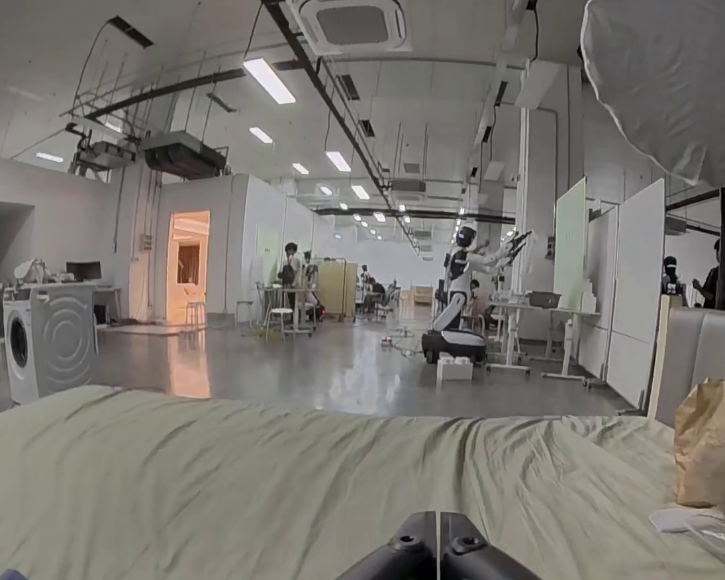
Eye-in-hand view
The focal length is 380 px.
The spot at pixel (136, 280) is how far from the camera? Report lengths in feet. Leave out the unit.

22.2

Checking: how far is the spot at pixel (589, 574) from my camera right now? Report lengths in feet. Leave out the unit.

1.0

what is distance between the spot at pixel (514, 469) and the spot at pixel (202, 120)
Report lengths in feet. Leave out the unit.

25.6

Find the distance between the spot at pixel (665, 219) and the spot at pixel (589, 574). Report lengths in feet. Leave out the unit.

8.5

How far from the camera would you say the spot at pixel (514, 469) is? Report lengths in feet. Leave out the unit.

2.1

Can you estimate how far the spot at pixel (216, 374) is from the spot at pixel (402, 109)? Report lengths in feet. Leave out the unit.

19.3

